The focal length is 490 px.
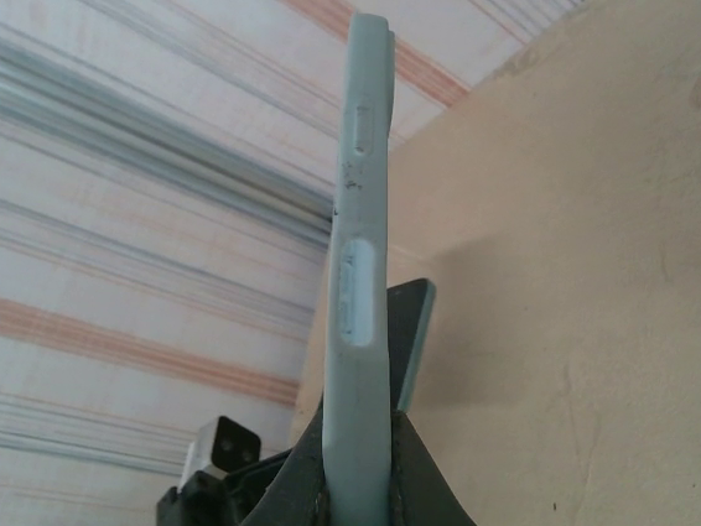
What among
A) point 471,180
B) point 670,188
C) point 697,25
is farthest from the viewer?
point 471,180

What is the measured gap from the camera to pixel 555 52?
385mm

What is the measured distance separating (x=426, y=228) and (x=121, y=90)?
0.394 meters

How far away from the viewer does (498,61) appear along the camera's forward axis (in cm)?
44.3

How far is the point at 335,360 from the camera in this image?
8.1 cm

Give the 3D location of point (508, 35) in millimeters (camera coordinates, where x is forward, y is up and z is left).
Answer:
(419, 196, -136)

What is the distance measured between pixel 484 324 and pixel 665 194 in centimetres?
13.8

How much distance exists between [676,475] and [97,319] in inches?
21.36

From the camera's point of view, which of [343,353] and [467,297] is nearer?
[343,353]

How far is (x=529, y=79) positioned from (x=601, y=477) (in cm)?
30.7

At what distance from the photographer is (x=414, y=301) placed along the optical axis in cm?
30.7

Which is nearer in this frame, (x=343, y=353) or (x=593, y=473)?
(x=343, y=353)

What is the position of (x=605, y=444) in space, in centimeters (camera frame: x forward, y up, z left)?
(23.8, -9.0, -12.7)

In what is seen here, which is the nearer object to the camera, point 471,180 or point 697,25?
point 697,25

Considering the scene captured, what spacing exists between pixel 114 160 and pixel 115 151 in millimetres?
11

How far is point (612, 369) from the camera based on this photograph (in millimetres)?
249

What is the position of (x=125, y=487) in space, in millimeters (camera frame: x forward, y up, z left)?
(514, -239, 239)

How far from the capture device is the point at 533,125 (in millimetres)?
377

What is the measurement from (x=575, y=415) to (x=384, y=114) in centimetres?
21.8

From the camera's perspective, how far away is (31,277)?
0.523m

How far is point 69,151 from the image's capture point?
0.577m

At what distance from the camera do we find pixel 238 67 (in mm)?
509

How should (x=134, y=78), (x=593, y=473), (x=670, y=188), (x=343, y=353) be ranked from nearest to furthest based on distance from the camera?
1. (x=343, y=353)
2. (x=593, y=473)
3. (x=670, y=188)
4. (x=134, y=78)
